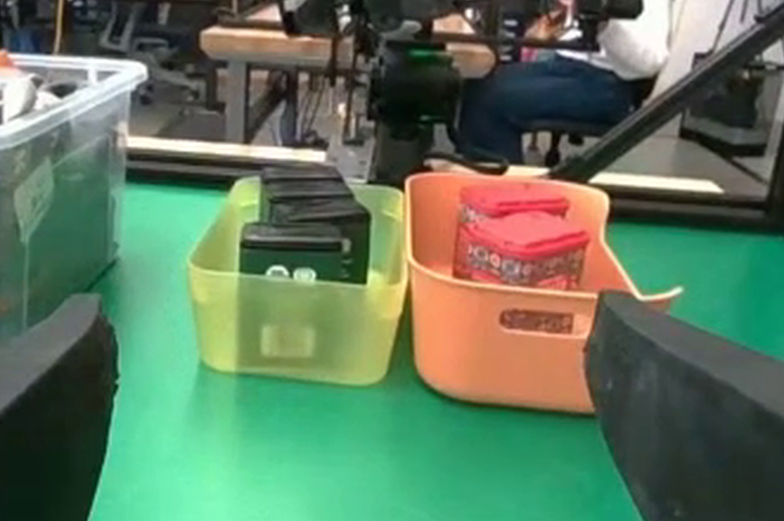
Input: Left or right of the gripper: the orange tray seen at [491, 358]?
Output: right
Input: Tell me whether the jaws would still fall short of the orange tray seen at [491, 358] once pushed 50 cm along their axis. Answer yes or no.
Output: no
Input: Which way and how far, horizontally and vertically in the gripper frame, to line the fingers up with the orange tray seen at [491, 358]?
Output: right: 10.4 cm; down: 16.6 cm
